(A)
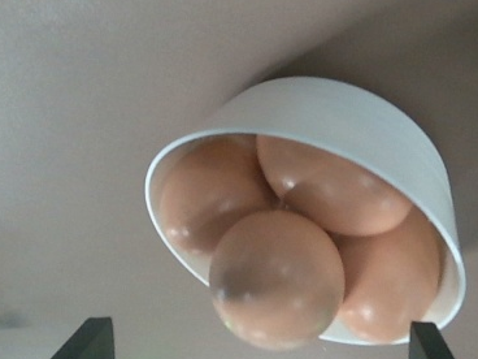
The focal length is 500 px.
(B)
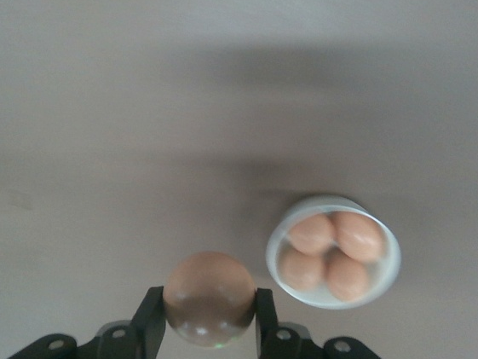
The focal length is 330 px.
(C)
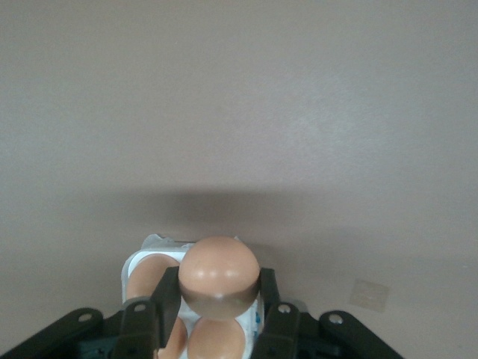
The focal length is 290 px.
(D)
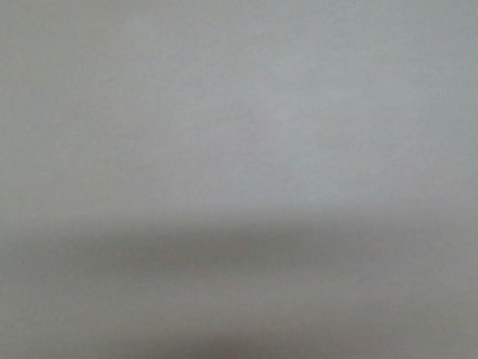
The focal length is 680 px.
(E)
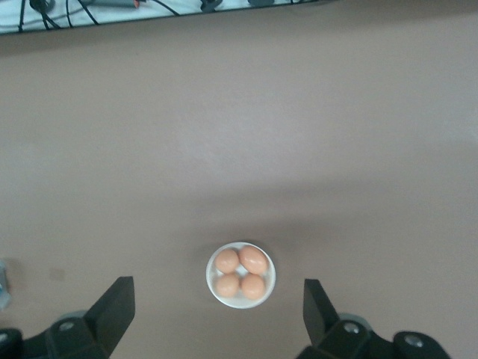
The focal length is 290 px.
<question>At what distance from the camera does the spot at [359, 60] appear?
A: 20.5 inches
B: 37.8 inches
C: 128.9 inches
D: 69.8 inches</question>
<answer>A: 20.5 inches</answer>
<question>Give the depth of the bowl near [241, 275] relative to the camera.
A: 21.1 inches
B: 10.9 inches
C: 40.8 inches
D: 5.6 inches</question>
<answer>A: 21.1 inches</answer>
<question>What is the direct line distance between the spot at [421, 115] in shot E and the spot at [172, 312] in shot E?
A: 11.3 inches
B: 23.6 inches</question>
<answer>B: 23.6 inches</answer>
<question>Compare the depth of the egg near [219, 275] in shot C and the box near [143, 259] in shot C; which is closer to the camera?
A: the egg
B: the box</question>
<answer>A: the egg</answer>
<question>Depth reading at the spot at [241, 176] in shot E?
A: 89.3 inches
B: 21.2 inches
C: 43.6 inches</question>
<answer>B: 21.2 inches</answer>
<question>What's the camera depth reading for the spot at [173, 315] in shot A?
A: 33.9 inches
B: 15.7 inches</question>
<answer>B: 15.7 inches</answer>
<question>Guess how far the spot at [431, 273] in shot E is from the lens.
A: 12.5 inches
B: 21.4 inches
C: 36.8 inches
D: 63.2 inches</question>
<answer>B: 21.4 inches</answer>
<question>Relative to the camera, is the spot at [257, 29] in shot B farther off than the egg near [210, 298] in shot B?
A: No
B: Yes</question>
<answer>B: Yes</answer>
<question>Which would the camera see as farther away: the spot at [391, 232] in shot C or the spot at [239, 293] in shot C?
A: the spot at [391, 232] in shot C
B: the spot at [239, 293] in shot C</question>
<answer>A: the spot at [391, 232] in shot C</answer>
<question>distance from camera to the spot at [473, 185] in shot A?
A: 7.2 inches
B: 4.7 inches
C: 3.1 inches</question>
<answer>A: 7.2 inches</answer>
